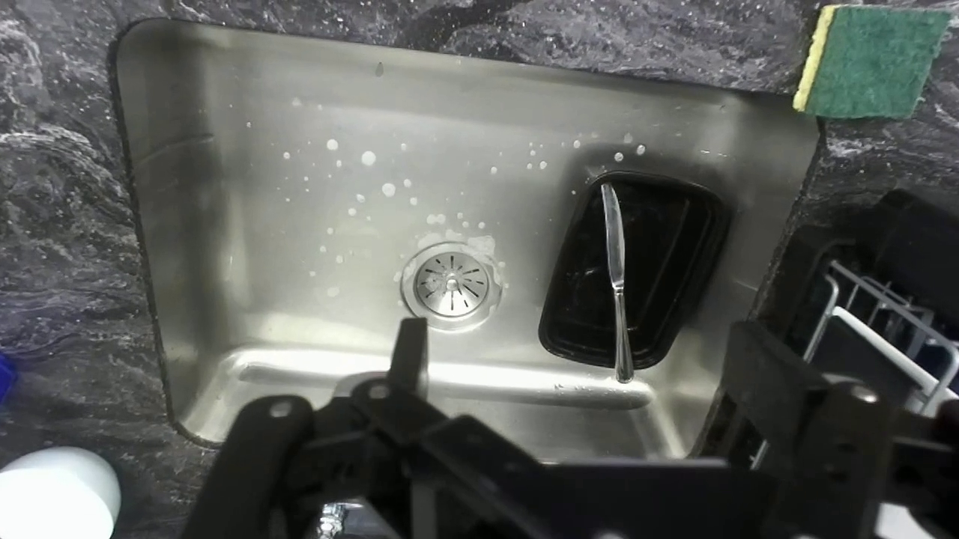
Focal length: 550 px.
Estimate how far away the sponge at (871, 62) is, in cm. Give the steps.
True size: about 8.5 cm
Opposite edges: (807, 58), (930, 66)
Apparent size = sqrt((930 - 807)^2 + (66 - 58)^2) = 123 px
Distance = focal length * true size / apparent size = 550 * 8.5 / 123 = 38.0 cm
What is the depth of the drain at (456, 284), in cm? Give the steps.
True size: about 10.8 cm
Opposite edges: (406, 300), (494, 273)
Apparent size = sqrt((494 - 406)^2 + (300 - 273)^2) = 92 px
Distance = focal length * true size / apparent size = 550 * 10.8 / 92 = 64.6 cm
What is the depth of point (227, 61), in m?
0.518
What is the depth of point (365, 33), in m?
0.374
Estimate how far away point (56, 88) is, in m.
0.408
